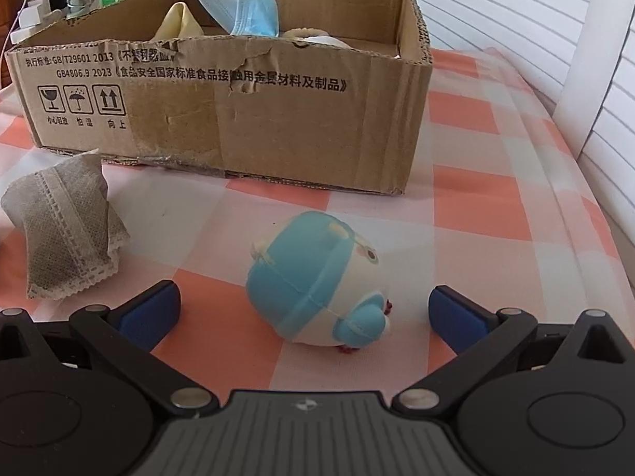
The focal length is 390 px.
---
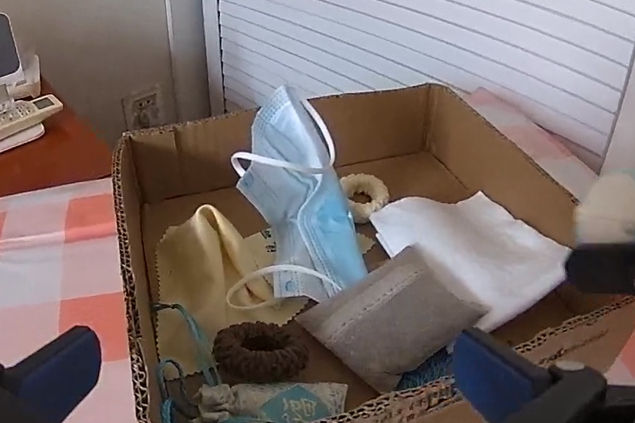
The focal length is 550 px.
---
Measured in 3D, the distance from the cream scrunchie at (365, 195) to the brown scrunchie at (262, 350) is 16.3 cm.
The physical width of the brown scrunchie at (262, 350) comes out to 4.7 cm.
